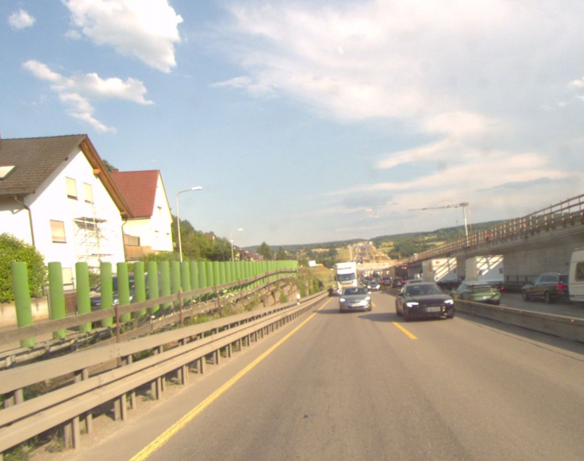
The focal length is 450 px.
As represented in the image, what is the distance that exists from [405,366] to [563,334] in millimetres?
4293

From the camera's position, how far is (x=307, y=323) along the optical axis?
2011 cm

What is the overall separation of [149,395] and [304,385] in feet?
7.91

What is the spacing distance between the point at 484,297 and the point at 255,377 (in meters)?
15.1

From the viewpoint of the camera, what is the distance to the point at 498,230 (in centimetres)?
4256

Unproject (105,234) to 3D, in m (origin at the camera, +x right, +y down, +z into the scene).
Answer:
(-12.73, 0.51, 33.33)

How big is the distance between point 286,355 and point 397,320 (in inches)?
328

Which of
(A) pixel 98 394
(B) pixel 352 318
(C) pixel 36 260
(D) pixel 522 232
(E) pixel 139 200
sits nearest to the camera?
(A) pixel 98 394

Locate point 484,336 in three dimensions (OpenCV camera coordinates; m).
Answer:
(5.41, 2.96, 11.63)

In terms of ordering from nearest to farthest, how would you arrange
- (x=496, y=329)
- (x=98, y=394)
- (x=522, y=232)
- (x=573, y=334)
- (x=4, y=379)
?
(x=98, y=394) < (x=4, y=379) < (x=573, y=334) < (x=496, y=329) < (x=522, y=232)

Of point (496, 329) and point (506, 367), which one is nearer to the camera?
point (506, 367)

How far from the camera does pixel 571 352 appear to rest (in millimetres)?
8579

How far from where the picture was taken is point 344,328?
1663cm

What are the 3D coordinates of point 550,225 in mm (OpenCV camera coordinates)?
(19210, -372, 31195)

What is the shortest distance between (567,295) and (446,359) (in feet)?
44.7

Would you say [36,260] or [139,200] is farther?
[139,200]

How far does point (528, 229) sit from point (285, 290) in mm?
22237

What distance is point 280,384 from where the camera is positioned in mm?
7479

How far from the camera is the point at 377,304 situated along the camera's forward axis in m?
31.6

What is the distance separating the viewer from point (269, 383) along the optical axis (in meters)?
7.66

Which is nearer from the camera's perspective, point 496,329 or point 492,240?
point 496,329

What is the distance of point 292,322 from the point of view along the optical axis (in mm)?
21034

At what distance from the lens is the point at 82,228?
30.0 meters
